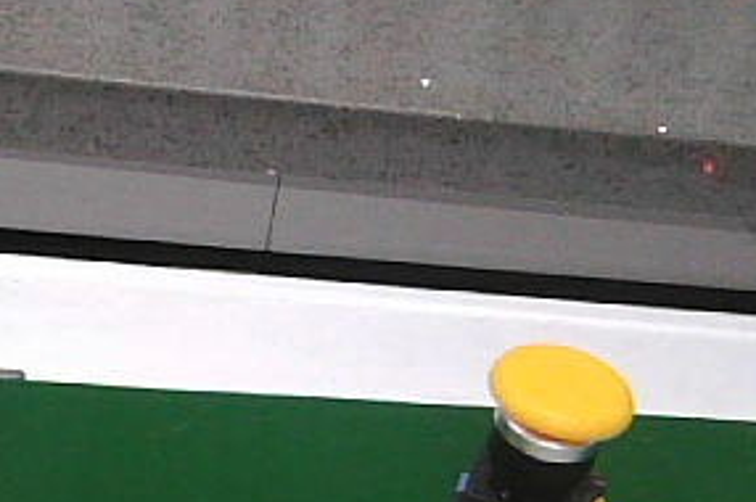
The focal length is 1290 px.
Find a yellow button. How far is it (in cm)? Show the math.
Pixel: (569, 397)
Edges: (492, 370), (630, 416)
Apparent size = √((630 - 492)² + (416 - 370)²) = 145 px
True size ≈ 3.8 cm
Distance = focal length · true size / apparent size = 1290 · 3.8 / 145 = 33.8 cm
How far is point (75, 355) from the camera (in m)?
0.569
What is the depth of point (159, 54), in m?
0.596
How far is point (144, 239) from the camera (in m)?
0.632
